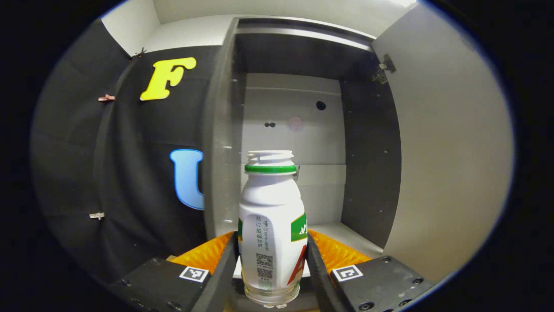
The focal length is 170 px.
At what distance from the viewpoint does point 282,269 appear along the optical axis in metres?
0.091

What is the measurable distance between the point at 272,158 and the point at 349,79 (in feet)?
1.729

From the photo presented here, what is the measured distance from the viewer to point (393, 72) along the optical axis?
9.51 inches

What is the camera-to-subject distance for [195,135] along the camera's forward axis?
2.032ft

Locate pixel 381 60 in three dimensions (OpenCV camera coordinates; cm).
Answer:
(25.7, -26.1, 26.4)

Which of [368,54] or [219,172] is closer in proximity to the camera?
[219,172]

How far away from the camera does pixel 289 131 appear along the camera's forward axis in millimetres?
505

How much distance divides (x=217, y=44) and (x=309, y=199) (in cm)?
102.5

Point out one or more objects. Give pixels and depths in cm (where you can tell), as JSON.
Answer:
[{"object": "cabinet door", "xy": [448, 147]}, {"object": "bottle", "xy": [271, 223], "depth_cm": 9.4}]

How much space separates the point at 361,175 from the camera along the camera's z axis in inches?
16.58

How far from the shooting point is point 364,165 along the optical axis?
407 mm

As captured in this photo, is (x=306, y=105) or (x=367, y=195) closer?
(x=367, y=195)

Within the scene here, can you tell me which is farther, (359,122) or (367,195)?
(359,122)

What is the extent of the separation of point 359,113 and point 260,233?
465mm

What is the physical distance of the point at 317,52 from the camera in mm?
338

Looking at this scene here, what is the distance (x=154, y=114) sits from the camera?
578 mm

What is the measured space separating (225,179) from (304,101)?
0.398m

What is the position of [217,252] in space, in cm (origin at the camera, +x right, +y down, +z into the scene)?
(-4.2, 7.9, 9.2)
